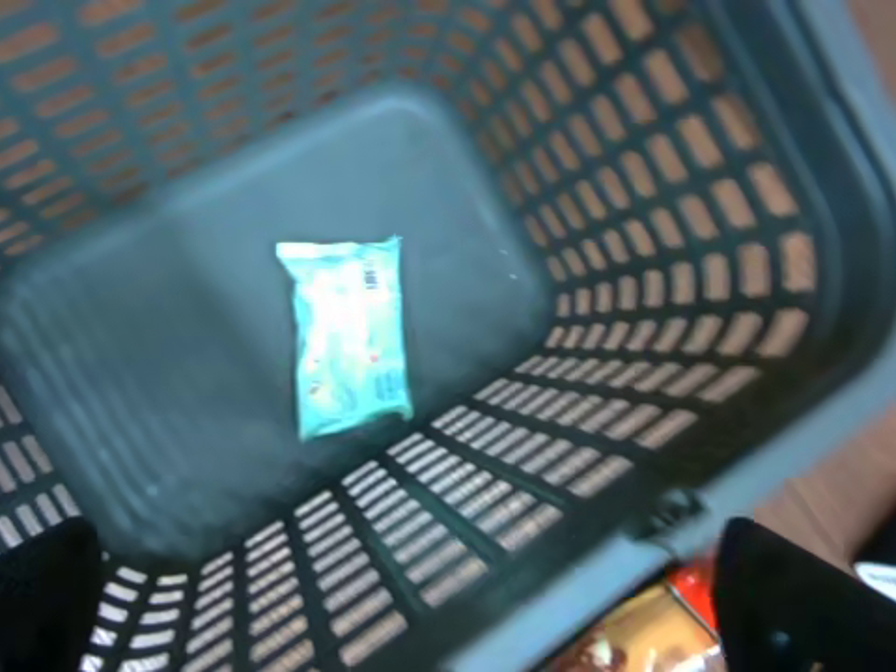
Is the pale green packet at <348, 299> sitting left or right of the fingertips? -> Left.
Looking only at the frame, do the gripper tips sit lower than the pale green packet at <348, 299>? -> Yes.
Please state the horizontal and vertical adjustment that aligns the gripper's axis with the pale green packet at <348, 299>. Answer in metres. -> Left: 0.035 metres and down: 0.094 metres.
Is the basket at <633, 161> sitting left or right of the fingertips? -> Right.
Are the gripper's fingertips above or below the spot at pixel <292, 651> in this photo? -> Above.
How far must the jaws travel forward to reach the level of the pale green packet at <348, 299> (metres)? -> 0.329 metres.
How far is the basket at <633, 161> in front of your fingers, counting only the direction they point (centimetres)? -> 26.8 centimetres.
